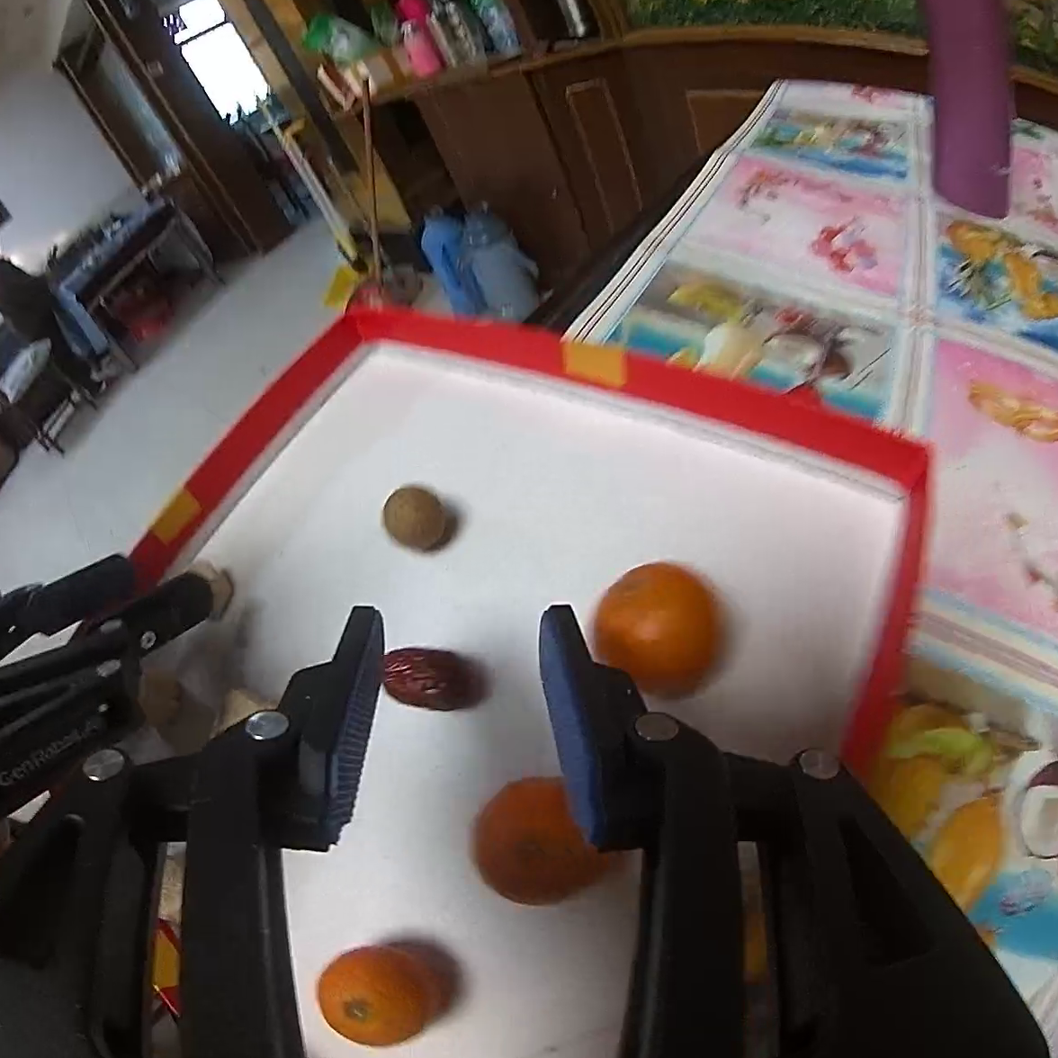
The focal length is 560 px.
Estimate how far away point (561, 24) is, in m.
1.065
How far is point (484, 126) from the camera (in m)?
1.247
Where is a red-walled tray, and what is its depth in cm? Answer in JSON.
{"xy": [903, 522], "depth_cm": 12.9}
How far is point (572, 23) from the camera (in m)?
1.043
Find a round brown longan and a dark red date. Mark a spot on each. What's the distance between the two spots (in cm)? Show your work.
Round brown longan: pixel (415, 519), depth: about 18.0 cm
Dark red date: pixel (432, 675), depth: about 14.6 cm
Gap in the image plane: about 4.2 cm
Depth gap = 18.0 - 14.6 = 3.4 cm
Straight-line distance = sqrt(gap in the image plane^2 + depth gap^2) = sqrt(4.2^2 + 3.4^2) = 5.4 cm
